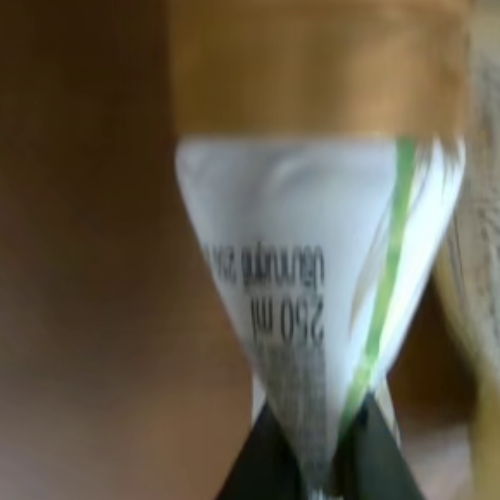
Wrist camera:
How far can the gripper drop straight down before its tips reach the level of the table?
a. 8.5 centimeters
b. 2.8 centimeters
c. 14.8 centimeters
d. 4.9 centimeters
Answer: a
